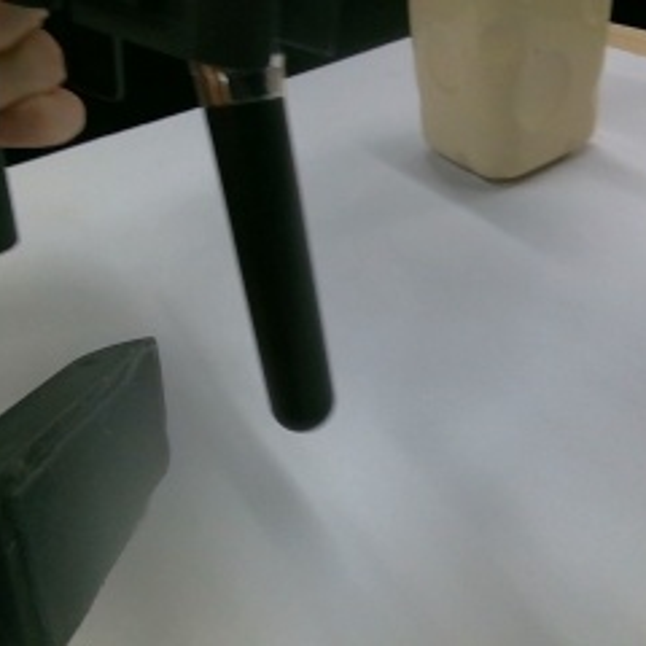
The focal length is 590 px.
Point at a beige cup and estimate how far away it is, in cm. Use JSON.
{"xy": [507, 82], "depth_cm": 27.9}
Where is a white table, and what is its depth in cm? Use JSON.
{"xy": [566, 335], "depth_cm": 23.0}
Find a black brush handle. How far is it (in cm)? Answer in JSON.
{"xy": [278, 289], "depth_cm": 13.0}
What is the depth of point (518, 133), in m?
0.30
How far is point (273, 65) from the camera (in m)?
0.11
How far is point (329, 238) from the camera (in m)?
0.30
